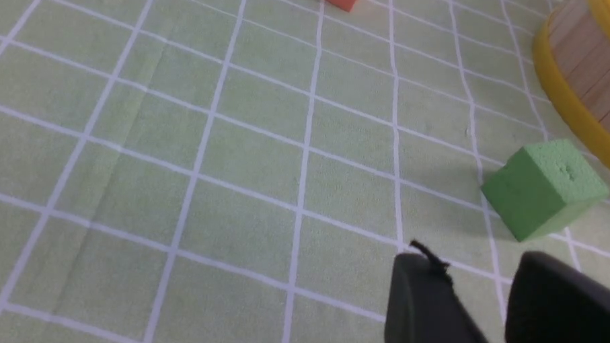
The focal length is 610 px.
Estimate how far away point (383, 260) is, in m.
0.257
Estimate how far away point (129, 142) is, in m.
0.254
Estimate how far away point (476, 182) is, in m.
0.314
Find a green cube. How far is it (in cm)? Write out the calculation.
Position in the image: (544, 189)
Endpoints: (501, 219), (583, 157)
Size in the image = sqrt((583 - 501)^2 + (219 - 157)^2) = 103 px
Real size ≈ 4.8 cm
Distance = focal length * real size / size in the image = 610 * 4.8 / 103 = 28.4 cm
